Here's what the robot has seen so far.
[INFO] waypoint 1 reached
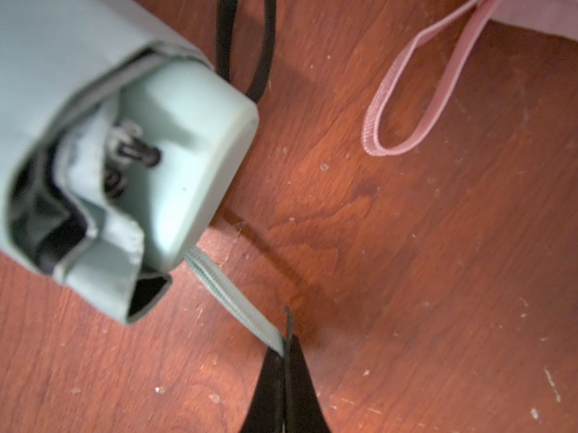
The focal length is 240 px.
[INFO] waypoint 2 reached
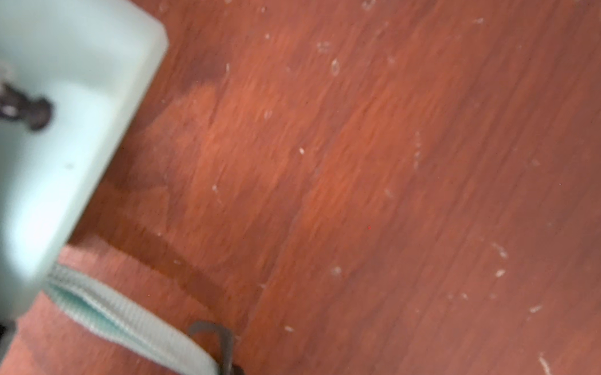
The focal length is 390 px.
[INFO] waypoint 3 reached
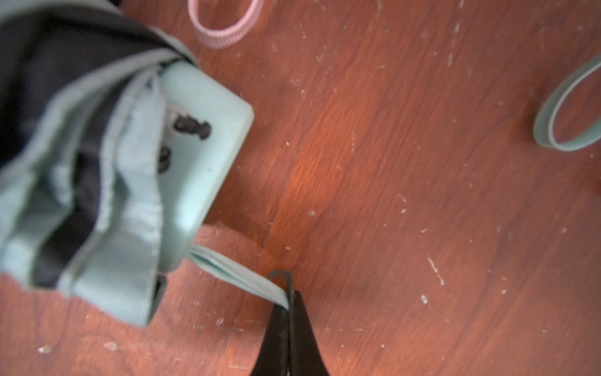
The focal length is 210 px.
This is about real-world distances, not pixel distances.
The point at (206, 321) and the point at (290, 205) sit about 0.062 metres from each other.
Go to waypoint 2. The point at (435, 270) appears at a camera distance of 0.103 metres.
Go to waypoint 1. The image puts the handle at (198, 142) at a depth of 0.057 metres.
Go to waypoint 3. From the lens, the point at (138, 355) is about 0.093 metres away.
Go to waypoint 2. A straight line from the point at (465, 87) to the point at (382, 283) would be 0.046 metres long.
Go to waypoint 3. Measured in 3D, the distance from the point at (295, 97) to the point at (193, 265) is 0.075 metres.
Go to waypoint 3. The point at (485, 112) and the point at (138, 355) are 0.180 metres apart.
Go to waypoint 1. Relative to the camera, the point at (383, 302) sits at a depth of 0.102 metres.
